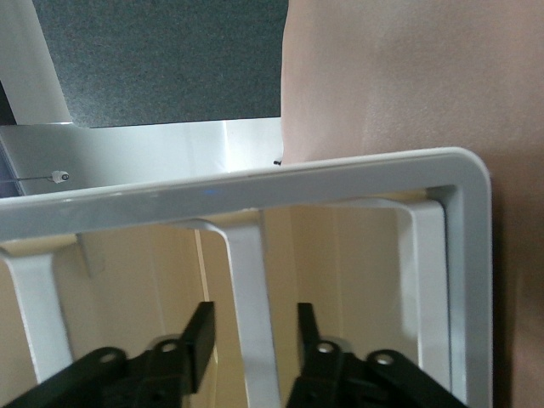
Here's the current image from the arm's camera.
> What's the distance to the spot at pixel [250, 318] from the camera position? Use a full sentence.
The spot at pixel [250, 318] appears at a camera distance of 11.3 cm.
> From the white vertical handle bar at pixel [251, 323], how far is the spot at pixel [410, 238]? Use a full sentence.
The distance separating the white vertical handle bar at pixel [251, 323] and the spot at pixel [410, 238] is roughly 6.6 cm.
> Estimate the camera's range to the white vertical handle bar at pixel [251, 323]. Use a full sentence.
The white vertical handle bar at pixel [251, 323] sits 11.4 cm from the camera.
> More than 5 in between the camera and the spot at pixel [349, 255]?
yes
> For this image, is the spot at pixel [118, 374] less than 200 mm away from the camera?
yes
